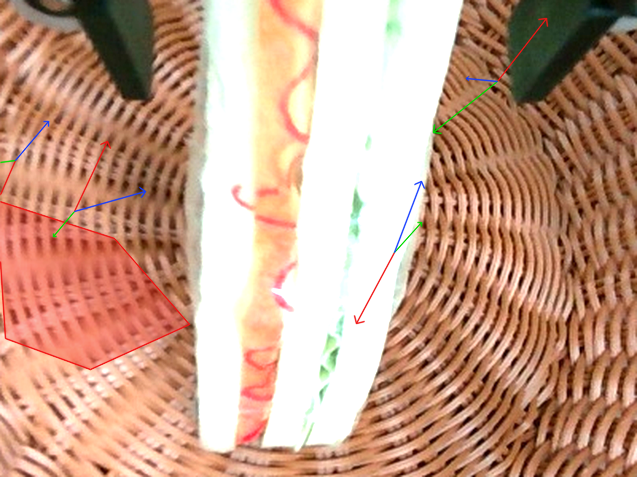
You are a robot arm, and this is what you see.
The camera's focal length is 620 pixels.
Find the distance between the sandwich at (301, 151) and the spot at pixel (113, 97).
11.6 cm
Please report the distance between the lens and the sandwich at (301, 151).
13.4 cm
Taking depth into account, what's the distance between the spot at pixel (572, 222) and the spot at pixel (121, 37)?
18.7 cm
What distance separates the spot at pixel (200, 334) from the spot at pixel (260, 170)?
5.1 cm
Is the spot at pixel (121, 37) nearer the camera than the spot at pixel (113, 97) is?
yes
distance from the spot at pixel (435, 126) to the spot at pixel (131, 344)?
14.0 cm
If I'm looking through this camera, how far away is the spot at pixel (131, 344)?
19.9 cm
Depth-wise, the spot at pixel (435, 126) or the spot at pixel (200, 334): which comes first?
the spot at pixel (200, 334)
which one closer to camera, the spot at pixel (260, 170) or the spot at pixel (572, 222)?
the spot at pixel (260, 170)
